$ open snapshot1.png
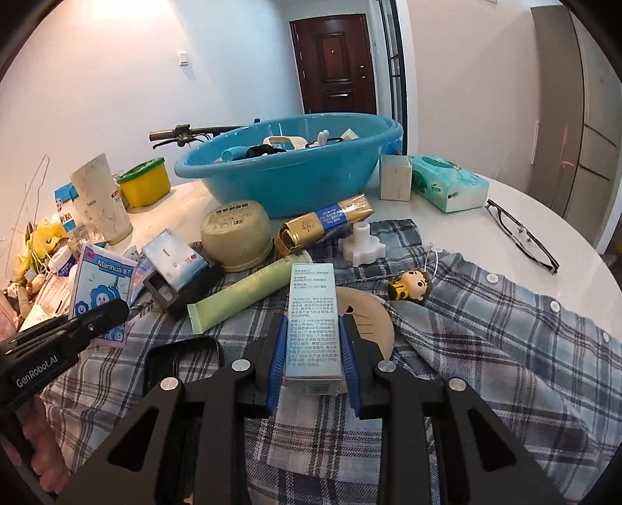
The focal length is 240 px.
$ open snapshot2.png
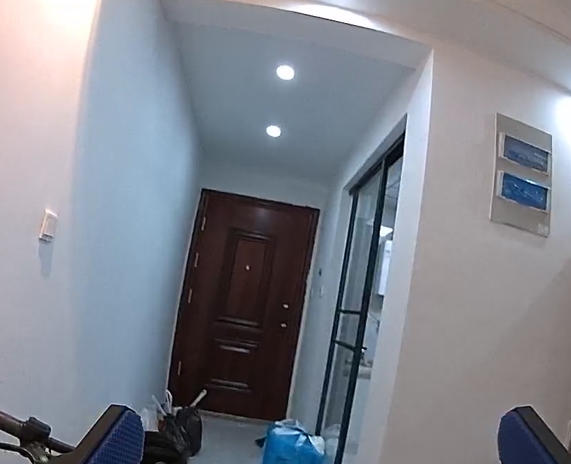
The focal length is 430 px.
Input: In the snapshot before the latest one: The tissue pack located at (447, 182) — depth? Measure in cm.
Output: 25.0
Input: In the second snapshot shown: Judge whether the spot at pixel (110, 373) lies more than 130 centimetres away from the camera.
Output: Yep.
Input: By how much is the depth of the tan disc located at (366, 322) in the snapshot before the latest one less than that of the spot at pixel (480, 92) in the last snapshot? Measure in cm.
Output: 157.1
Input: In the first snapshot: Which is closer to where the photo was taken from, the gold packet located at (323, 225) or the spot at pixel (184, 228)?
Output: gold packet located at (323, 225)
